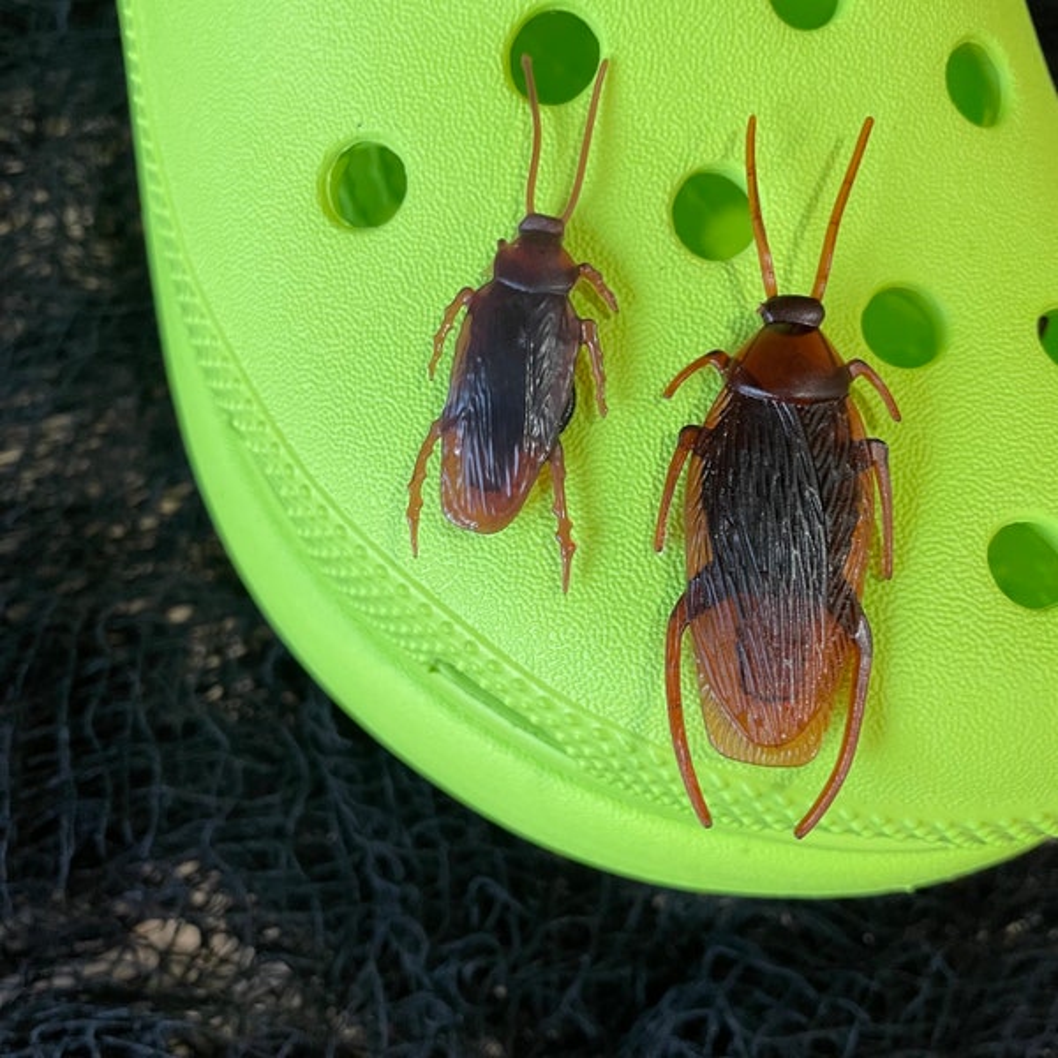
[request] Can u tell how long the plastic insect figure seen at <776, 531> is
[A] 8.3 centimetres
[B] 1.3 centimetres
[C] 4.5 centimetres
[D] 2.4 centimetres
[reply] A
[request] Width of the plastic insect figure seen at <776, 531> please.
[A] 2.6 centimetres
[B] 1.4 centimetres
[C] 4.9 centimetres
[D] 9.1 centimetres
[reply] A
